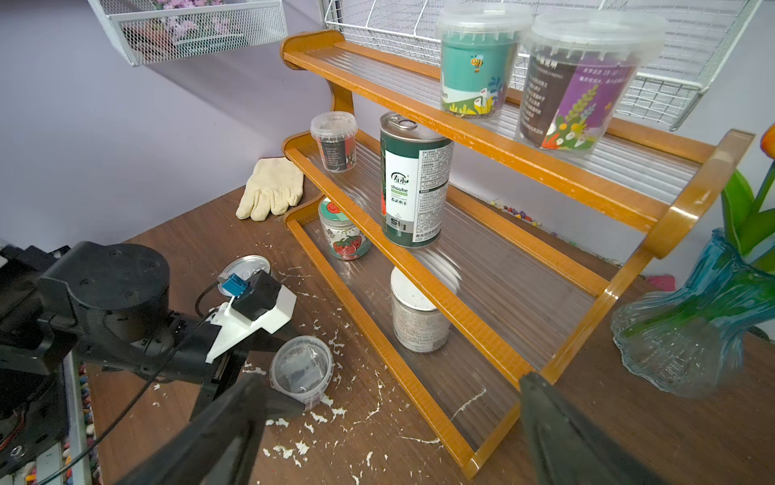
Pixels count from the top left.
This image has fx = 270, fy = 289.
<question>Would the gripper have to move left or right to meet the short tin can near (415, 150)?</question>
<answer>That's right.</answer>
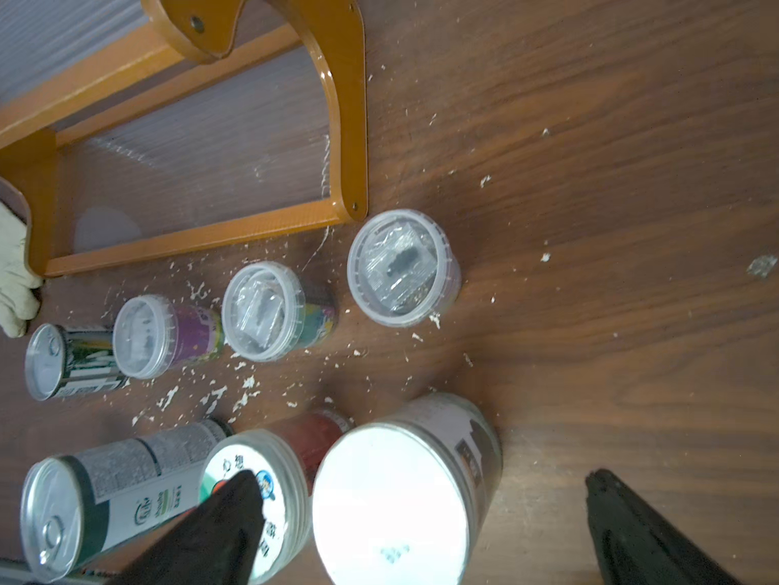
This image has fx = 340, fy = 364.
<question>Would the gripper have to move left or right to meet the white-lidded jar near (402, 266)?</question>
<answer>That's left.</answer>
